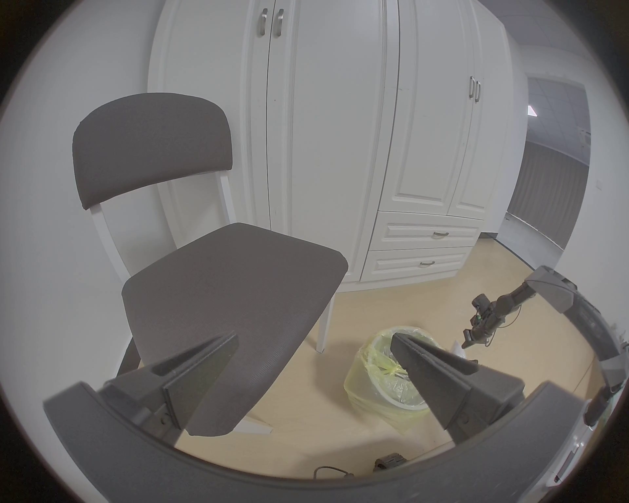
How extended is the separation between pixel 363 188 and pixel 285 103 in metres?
0.37

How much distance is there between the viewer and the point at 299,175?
510mm

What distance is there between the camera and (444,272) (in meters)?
0.93

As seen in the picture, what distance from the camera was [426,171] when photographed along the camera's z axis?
1.801 feet

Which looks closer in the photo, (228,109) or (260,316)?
(260,316)

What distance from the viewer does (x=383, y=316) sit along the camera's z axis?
0.74 m

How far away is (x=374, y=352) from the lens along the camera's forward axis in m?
0.37

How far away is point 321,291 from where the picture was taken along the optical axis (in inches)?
10.78

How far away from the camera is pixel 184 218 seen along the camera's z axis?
0.51m

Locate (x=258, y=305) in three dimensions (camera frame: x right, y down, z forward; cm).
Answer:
(-8.1, 7.8, 23.6)

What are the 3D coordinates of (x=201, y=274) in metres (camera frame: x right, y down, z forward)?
(-0.210, 0.041, 0.280)

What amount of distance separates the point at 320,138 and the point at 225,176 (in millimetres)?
305

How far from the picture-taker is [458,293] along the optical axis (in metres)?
0.86

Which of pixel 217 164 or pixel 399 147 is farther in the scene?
pixel 399 147

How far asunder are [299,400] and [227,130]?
0.83 meters

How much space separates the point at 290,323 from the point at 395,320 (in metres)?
0.69

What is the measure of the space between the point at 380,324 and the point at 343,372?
0.937ft

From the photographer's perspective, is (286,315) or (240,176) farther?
(240,176)

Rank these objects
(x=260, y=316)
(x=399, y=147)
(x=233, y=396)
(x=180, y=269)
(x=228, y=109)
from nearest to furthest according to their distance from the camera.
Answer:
1. (x=233, y=396)
2. (x=260, y=316)
3. (x=180, y=269)
4. (x=228, y=109)
5. (x=399, y=147)

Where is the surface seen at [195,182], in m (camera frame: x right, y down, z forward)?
(-0.383, -0.226, 0.456)

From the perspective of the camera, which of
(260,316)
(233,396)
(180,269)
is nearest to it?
(233,396)

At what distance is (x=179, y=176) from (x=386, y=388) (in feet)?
2.19

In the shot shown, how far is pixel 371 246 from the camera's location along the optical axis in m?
0.71
